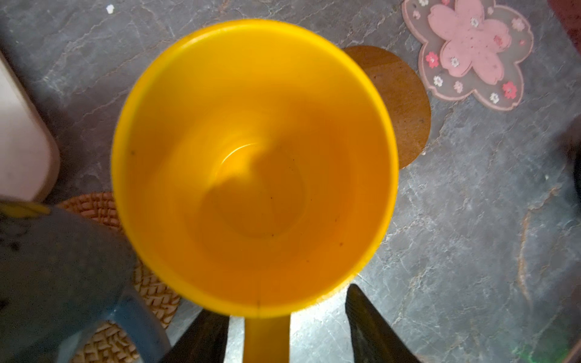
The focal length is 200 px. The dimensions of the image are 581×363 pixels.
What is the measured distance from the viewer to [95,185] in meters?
0.143

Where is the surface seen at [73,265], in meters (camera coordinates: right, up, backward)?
(-0.080, -0.030, -0.076)

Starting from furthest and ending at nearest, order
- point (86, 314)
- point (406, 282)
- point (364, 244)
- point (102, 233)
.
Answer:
1. point (406, 282)
2. point (102, 233)
3. point (86, 314)
4. point (364, 244)

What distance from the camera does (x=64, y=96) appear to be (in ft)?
0.486

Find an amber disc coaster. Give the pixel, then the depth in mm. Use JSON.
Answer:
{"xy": [400, 103], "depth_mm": 180}

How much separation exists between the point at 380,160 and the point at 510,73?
0.276 m

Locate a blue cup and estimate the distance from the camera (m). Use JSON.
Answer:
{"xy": [56, 266], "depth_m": 0.069}

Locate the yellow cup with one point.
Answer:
[254,170]

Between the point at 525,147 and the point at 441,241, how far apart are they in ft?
0.459

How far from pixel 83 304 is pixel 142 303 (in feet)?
0.108

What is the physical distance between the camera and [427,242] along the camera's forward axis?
0.583ft

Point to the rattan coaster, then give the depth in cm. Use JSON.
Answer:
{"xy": [150, 292], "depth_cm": 13.5}

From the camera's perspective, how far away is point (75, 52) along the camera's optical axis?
15.4 centimetres

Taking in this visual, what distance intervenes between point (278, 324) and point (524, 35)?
1.219 feet

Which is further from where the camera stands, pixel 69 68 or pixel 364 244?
pixel 69 68

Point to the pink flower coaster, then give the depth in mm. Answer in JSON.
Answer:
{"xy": [471, 47], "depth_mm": 215}

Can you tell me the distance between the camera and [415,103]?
7.18 inches

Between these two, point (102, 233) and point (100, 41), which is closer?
point (102, 233)

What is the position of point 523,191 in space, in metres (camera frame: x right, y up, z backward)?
(0.233, -0.011, -0.202)

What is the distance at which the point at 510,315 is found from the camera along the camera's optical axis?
18.0 cm

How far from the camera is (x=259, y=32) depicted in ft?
0.212

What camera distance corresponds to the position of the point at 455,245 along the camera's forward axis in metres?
0.182
